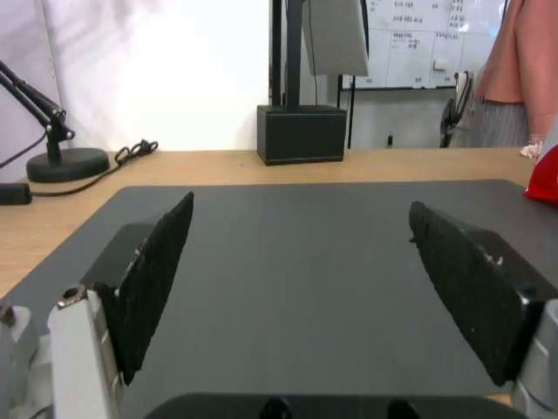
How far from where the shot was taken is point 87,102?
733mm

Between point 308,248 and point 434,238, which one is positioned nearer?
point 434,238

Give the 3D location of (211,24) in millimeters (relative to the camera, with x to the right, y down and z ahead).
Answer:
(-171, -361, 723)

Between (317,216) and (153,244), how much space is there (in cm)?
36.2

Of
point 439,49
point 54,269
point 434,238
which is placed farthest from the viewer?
point 439,49

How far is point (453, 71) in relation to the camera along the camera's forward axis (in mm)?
2884

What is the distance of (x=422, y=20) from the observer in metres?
2.73

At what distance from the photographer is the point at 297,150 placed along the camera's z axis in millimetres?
671

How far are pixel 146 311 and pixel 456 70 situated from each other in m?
3.55

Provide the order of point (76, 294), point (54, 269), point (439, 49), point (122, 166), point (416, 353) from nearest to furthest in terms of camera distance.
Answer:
point (76, 294)
point (416, 353)
point (54, 269)
point (122, 166)
point (439, 49)

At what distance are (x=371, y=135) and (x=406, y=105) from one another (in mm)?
438

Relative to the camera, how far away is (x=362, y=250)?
0.37 meters

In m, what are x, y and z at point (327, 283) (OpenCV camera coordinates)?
(0.054, 0.060, 0.312)

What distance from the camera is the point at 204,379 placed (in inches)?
8.55

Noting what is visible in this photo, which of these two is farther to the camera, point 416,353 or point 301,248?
point 301,248

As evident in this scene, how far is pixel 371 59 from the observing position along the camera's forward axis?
277.0 cm

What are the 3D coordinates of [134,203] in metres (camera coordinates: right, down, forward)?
(-0.245, -0.009, 0.478)

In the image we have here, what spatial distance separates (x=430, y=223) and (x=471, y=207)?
1.508 ft

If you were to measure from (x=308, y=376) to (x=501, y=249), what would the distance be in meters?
0.17

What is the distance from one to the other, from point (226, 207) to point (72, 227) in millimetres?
225

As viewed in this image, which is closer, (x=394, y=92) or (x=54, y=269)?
(x=54, y=269)

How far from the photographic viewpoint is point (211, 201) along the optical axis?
19.07 inches

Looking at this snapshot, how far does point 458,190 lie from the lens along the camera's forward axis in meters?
0.55
